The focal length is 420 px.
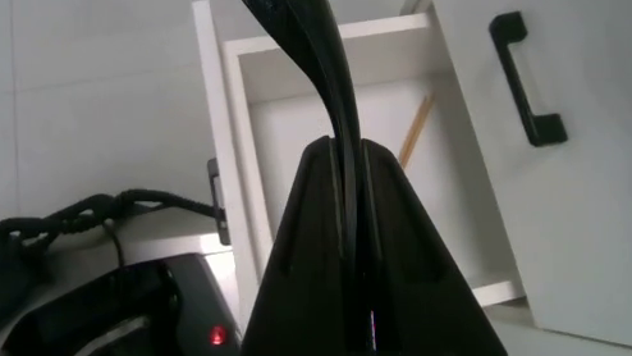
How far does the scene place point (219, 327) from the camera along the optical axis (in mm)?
665

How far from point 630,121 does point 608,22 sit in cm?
5.8

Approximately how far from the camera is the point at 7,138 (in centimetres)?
96.7

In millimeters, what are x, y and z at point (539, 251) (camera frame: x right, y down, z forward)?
(185, 61, 350)

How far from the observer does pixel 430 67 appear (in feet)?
1.922

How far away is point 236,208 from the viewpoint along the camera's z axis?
0.384m

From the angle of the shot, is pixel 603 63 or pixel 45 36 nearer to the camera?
pixel 603 63

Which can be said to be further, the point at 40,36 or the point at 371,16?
the point at 40,36

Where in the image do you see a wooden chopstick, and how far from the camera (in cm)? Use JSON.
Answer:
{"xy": [416, 126], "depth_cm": 59.3}

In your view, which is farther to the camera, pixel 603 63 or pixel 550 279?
pixel 550 279

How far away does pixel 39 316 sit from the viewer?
0.676m

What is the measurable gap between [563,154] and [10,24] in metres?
1.235

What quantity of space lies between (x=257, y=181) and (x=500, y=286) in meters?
0.260

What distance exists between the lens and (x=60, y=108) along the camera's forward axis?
981 millimetres

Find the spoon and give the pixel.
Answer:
[292, 12]

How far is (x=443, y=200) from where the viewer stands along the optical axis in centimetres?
57.5

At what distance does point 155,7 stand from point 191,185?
46.8cm

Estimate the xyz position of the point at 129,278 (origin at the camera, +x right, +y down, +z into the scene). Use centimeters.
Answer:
(-30.8, 16.5, 69.5)

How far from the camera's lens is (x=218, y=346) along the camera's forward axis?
662 mm
